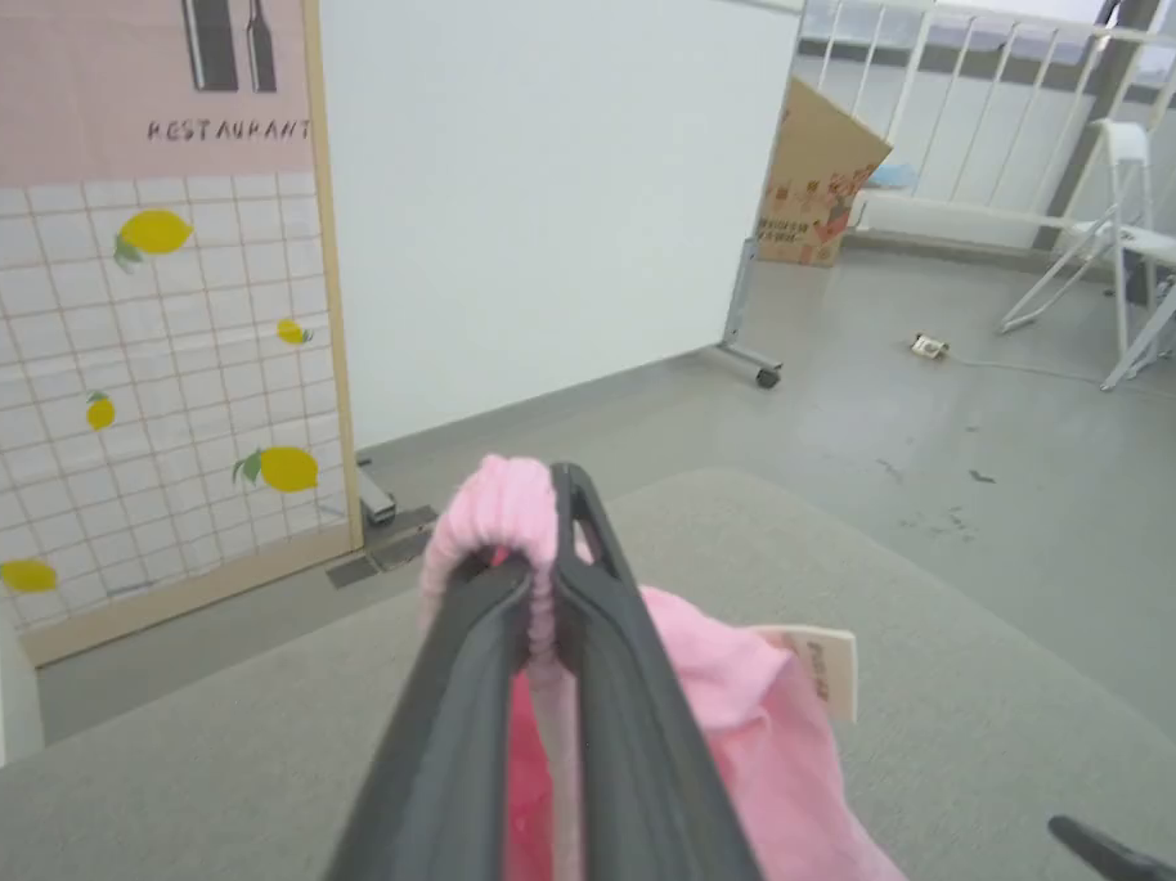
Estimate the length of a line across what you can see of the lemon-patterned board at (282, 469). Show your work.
Actual size ≈ 11.7 cm
Edge pixels: (233, 469), (317, 469)
Size in the image = 317 - 233 = 84 px
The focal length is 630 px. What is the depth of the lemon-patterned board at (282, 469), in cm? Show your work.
Depth = focal length * actual size / size in the image = 630 * 11.7 / 84 = 87.8 cm
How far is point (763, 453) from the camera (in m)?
1.50
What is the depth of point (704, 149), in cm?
142.6
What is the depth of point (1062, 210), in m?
2.78
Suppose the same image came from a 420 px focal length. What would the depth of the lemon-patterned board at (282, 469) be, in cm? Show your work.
Depth = focal length * actual size / size in the image = 420 * 11.7 / 84 = 58.5 cm
